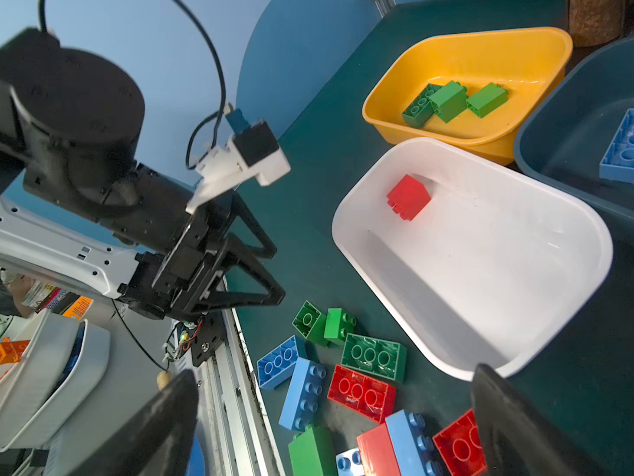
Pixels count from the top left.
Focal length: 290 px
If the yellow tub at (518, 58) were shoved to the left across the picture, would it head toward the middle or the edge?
the middle
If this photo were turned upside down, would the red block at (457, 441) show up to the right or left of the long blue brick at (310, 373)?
left
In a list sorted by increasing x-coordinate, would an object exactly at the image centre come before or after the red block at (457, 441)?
before
